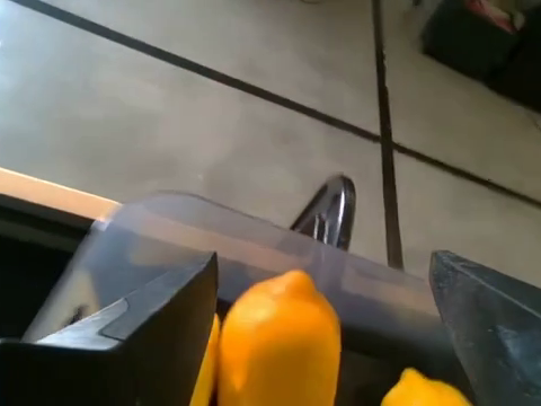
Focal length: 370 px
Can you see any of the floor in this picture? Yes, a pale floor with dark lines fills much of the upper part of the picture.
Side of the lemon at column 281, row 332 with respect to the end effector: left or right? left
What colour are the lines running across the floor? Dark, nearly black
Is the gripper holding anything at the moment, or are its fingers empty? It doesn't appear to be holding anything
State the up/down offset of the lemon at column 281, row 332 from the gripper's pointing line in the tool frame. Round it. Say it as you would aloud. down by three centimetres
